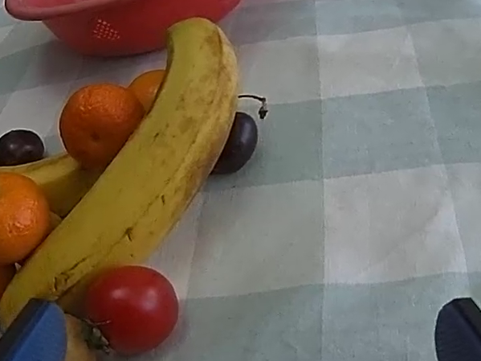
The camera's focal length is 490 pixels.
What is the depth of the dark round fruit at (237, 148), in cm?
21.7
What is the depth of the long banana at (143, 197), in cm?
18.2
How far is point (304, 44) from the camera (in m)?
0.279
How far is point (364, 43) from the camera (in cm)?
27.0
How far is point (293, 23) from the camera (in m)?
0.296
